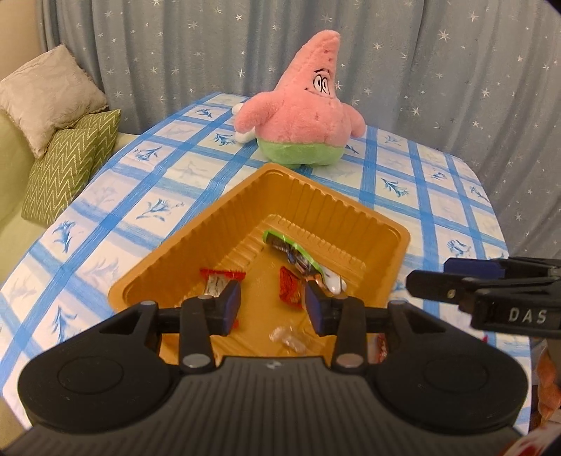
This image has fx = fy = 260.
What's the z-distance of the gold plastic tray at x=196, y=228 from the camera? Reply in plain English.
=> The distance between the lens and the gold plastic tray at x=196, y=228 is 27.0 cm.
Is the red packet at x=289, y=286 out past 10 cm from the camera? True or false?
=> true
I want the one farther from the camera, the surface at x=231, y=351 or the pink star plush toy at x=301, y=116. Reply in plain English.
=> Given the surface at x=231, y=351 and the pink star plush toy at x=301, y=116, the farther one from the lens is the pink star plush toy at x=301, y=116.
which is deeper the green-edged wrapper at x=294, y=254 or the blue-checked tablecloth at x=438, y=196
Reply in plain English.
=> As for the green-edged wrapper at x=294, y=254 and the blue-checked tablecloth at x=438, y=196, the farther away is the blue-checked tablecloth.
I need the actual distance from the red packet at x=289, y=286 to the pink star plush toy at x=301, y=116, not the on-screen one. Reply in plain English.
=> The distance separating the red packet at x=289, y=286 and the pink star plush toy at x=301, y=116 is roughly 24.7 cm.
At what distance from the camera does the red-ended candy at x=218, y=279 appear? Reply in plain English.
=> The red-ended candy at x=218, y=279 appears at a camera distance of 26.9 cm.
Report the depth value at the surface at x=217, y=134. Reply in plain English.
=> The distance from the camera to the surface at x=217, y=134 is 53.1 cm.
